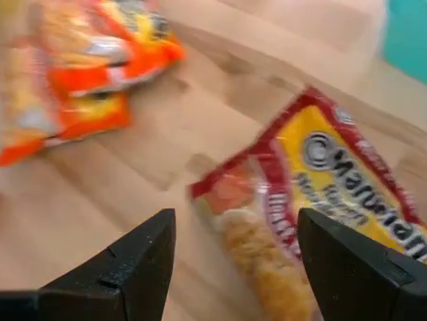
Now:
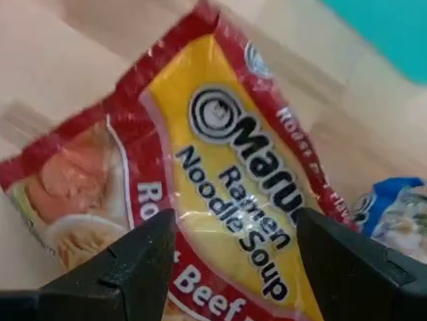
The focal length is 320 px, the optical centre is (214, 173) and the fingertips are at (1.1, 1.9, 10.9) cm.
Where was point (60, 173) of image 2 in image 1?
[224, 189]
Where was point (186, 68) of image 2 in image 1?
[299, 124]
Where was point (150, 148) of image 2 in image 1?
[277, 173]
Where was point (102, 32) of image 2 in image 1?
[248, 109]
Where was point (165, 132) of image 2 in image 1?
[287, 164]
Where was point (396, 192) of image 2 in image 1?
out of view
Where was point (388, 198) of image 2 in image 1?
out of view
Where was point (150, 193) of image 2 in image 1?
[279, 199]
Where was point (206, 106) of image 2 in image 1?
[312, 145]
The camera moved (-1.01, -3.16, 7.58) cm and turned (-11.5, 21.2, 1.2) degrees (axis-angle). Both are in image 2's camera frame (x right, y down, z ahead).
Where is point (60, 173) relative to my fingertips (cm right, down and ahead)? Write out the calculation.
Same point in image 1: (224, 189)
Lens distortion: small
Corrected for the turn = (224, 189) rotated by (11.5, -21.2, -1.2) degrees = (100, 124)
Disparity in y = 124 - 173 = -49 px
Pixels from centre = 124 - 173 = -49 px
Depth = (focal length * move down - pixels from centre * move ahead) / disparity = (320 * (-3.16) - (-49) * 7.58) / (-49) = (-1011.2 - (-371.42)) / (-49) = -639.78 / (-49) = 13.1 cm
Right of the camera = (x - centre x) * depth / focal length = (60 - 214) * 13.1 / 320 = -6.3 cm
Down from the camera = (y - centre y) * depth / focal length = (173 - 173) * 13.1 / 320 = 0.0 cm
Offset = (right, down, depth) - fingertips = (-6.3, 0.0, 13.1) - (1.1, 1.9, 10.9) = (-7.4, -1.9, 2.2) cm
Between the fingers? no
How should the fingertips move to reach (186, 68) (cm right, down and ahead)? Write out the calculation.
Same point in image 1: (299, 124)
Lens distortion: small, but there's too little parallax to triangulate reliably
Estimated depth ~ 12.1 cm
Right of the camera = (x - centre x) * depth / focal length = (186 - 214) * 12.1 / 320 = -1.1 cm
Down from the camera = (y - centre y) * depth / focal length = (68 - 173) * 12.1 / 320 = -4.0 cm
Offset = (right, down, depth) - fingertips = (-1.1, -4.0, 12.1) - (1.1, 1.9, 10.9) = (-2.2, -5.9, 1.2) cm
Between the fingers? no
